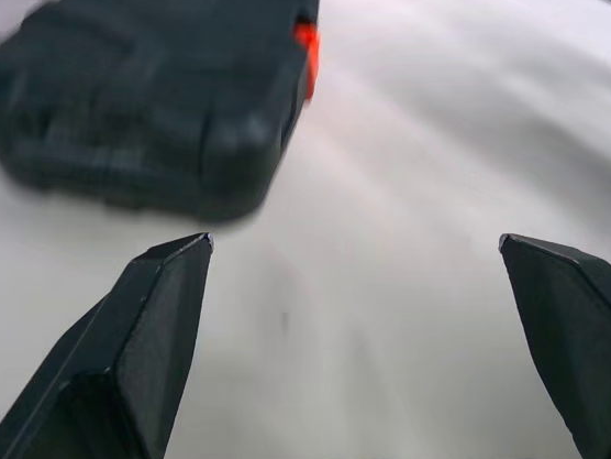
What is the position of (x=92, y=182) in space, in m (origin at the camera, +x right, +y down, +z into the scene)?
(-0.092, -0.021, 0.192)

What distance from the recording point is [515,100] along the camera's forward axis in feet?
1.129

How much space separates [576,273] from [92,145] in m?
0.182

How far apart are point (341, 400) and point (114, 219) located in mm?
123

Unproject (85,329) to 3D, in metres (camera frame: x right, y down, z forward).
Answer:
(-0.033, 0.015, 0.067)

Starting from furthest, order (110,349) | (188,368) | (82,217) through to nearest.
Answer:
(82,217), (188,368), (110,349)

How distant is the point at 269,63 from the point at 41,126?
4.14 inches

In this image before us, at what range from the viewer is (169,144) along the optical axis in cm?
18.2

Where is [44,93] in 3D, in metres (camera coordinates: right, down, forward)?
(-0.106, -0.056, 0.180)

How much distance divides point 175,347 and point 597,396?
0.071 meters

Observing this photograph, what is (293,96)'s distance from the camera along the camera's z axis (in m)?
0.217

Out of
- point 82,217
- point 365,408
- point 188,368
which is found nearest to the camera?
point 188,368

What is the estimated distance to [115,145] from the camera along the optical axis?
7.33 inches

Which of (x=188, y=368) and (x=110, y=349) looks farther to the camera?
(x=188, y=368)

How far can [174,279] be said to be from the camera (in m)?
0.080

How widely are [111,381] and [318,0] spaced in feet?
0.910

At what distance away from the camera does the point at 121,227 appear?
0.633ft

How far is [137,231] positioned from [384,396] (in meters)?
0.124

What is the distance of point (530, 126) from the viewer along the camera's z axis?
32.2cm

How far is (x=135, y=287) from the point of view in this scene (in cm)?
7.2

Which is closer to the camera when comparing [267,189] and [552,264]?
[552,264]

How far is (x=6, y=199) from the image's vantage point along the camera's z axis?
0.190m

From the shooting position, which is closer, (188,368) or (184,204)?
(188,368)
